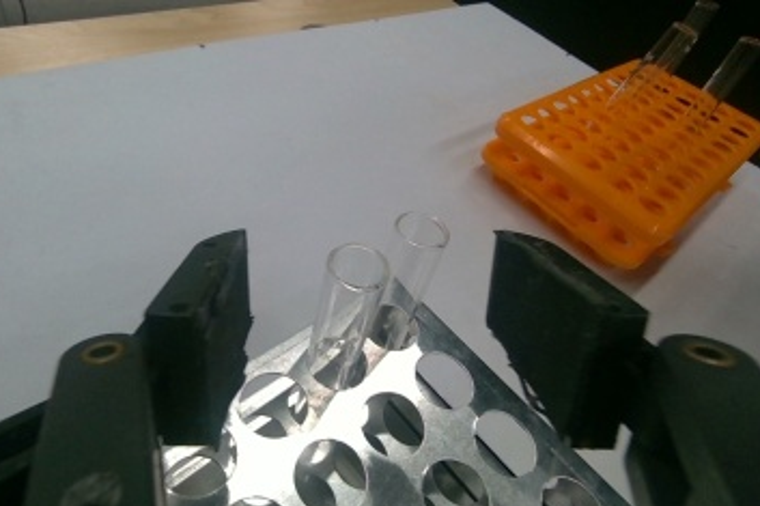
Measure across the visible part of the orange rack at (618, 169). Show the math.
Real size ≈ 12.3 cm
Edges: (557, 93), (699, 208)
Apparent size = sqrt((699 - 557)^2 + (208 - 93)^2) = 183 px
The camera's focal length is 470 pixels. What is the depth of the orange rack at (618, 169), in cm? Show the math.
Depth = focal length * real size / apparent size = 470 * 12.3 / 183 = 31.6 cm
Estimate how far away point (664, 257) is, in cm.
32.6
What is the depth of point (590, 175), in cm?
28.3
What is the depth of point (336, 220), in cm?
28.3
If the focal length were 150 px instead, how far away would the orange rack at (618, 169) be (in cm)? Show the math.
Depth = focal length * real size / apparent size = 150 * 12.3 / 183 = 10.1 cm
